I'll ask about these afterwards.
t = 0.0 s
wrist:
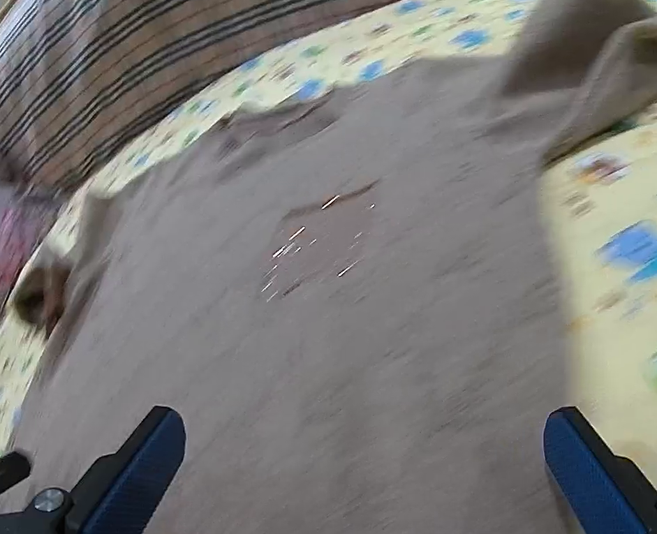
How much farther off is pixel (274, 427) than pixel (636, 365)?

Taking pixel (636, 365) as the reference, pixel (274, 427) is farther away by 7.7 centimetres.

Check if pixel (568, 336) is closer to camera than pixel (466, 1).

Yes

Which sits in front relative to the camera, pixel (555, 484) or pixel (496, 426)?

Between pixel (555, 484) and pixel (496, 426), the one closer to the camera is pixel (555, 484).

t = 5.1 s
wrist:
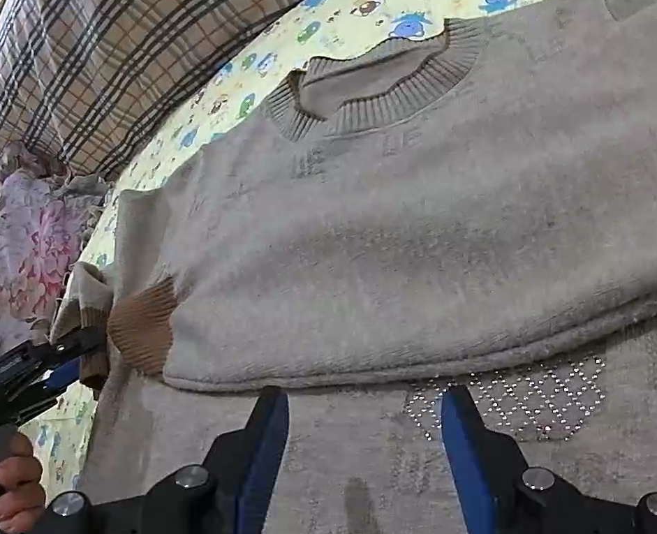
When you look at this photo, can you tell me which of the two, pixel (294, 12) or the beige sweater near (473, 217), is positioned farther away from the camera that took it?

Of pixel (294, 12) and the beige sweater near (473, 217), the one sitting further away is pixel (294, 12).

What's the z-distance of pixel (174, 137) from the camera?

Pixel (174, 137) appears at a camera distance of 49.6 centimetres.

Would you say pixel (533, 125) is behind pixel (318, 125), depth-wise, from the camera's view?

No

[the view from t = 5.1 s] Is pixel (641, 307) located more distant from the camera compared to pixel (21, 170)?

No

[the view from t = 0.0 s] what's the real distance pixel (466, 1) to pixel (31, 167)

A string stretched from pixel (466, 1) to pixel (31, 167) would measure 81.8 centimetres.

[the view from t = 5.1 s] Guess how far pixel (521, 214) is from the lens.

The depth of pixel (521, 214) is 15.3 centimetres.

